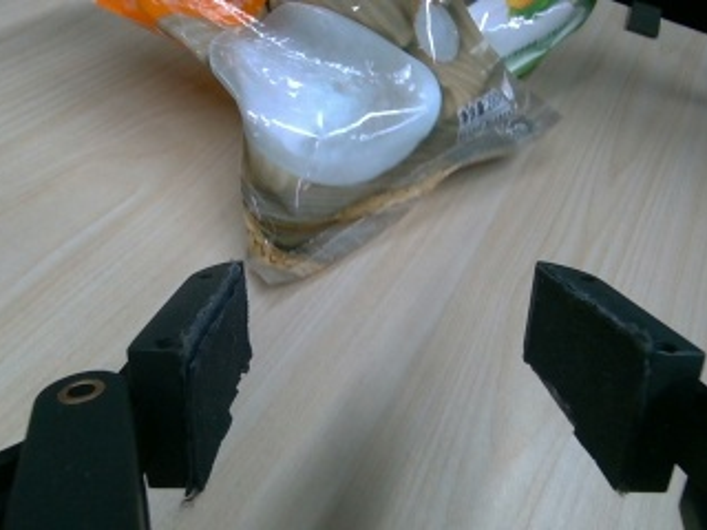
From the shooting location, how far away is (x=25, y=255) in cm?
16.4

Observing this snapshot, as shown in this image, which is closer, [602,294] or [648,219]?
[602,294]

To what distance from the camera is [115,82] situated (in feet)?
0.737

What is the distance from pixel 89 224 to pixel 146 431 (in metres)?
0.131

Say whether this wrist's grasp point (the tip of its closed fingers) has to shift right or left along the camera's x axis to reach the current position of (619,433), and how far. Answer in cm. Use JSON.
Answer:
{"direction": "right", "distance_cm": 3.4}

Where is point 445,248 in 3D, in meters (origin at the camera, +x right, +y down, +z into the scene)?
(0.036, -0.007, 0.189)

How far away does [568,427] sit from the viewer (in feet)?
0.497

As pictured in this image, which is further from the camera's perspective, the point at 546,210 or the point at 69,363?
the point at 546,210

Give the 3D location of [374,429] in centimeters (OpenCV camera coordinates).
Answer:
(0.6, 4.9, 14.4)

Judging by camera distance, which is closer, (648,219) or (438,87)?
(438,87)

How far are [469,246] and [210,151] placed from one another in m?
0.116

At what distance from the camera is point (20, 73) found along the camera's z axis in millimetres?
221

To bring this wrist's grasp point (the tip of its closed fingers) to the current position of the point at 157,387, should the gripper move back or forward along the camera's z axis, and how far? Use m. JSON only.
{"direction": "back", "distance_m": 0.046}

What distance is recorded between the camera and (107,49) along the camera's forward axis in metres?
0.239

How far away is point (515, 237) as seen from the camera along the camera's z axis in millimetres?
197

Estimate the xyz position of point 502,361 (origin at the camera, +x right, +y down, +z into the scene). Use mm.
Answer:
(50, 33, 163)

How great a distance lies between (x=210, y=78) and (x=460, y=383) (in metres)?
0.185

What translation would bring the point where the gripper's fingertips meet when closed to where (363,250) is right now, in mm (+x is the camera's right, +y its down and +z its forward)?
(-4, -13, 70)

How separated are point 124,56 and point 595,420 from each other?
0.842ft

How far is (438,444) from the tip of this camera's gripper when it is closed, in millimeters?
57

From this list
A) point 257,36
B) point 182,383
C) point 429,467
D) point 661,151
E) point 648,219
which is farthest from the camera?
point 661,151

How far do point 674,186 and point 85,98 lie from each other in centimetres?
28.0

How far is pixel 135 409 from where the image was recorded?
69mm

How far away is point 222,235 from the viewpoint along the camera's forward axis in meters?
0.180

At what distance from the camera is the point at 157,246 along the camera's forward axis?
173 mm

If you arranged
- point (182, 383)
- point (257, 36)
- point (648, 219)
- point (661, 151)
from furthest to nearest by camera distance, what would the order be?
point (661, 151) → point (648, 219) → point (257, 36) → point (182, 383)

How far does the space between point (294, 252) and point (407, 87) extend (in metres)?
0.079
